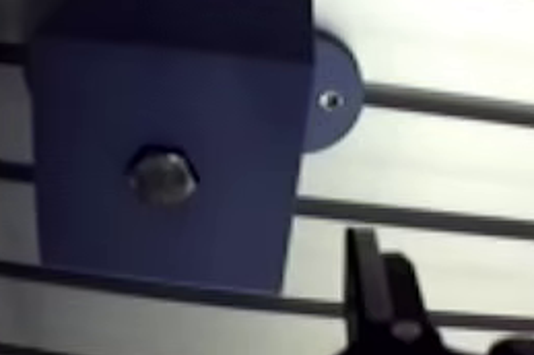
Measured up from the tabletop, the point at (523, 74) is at 0.0 centimetres.
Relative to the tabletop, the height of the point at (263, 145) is 7.0 centimetres.
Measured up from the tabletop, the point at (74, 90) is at 7.0 centimetres.
